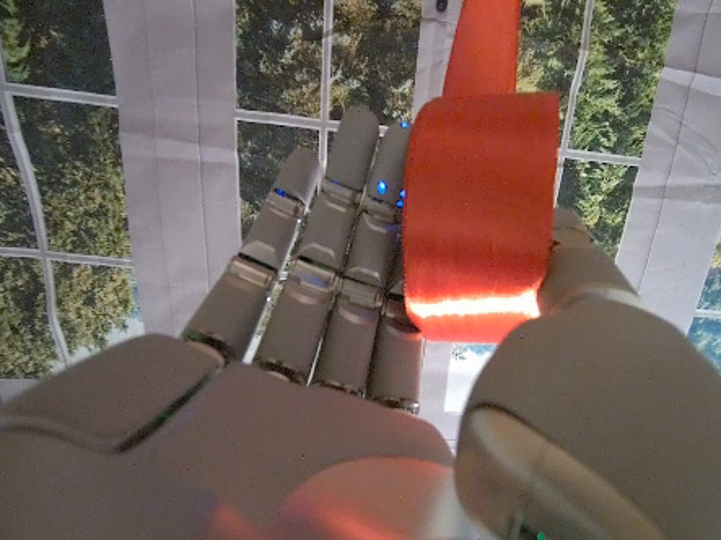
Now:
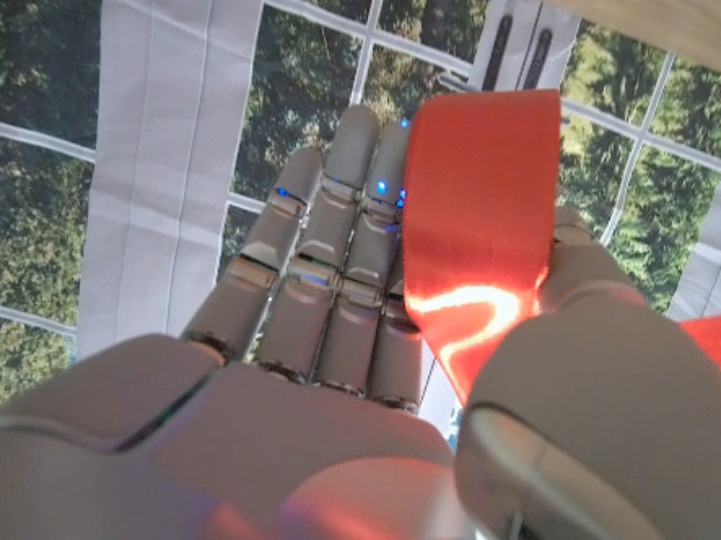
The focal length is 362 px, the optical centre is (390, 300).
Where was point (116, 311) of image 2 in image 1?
[162, 238]
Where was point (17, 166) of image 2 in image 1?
[55, 124]
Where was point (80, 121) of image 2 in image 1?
[99, 71]
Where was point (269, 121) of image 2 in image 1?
[257, 34]
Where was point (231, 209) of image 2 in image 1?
[240, 124]
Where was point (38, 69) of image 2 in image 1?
[55, 29]
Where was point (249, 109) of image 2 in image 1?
[239, 28]
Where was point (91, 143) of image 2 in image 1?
[112, 90]
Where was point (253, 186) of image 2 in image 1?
[254, 99]
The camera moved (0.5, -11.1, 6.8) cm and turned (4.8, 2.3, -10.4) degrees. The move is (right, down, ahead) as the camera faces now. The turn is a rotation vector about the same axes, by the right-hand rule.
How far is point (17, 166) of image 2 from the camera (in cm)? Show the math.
Same point in image 1: (55, 124)
Lens distortion: small, but non-square pixels can throw off triangulation
Depth by eye ≈ 40.5 cm
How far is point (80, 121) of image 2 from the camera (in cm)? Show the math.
Same point in image 1: (99, 71)
Lens distortion: small, but non-square pixels can throw off triangulation
Depth by eye ≈ 39.9 cm
